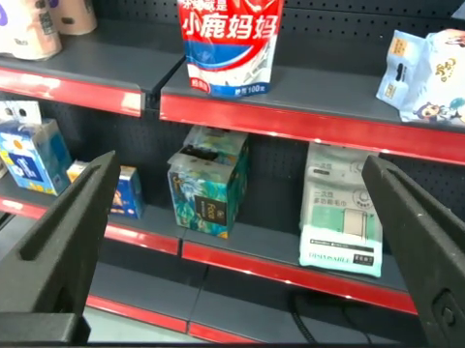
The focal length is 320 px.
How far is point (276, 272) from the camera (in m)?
0.713
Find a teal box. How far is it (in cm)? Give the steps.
Pixel: (29, 144)
Edge pixels: (20, 123), (50, 194)
Span in pixels = √((50 - 20)² + (194 - 123)²) = 77 px
True span ≈ 18.6 cm
Distance from the camera = focal length · true span / span in pixels = 320 · 18.6 / 77 = 77.3 cm
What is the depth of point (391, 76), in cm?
45.0
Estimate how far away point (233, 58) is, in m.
0.448
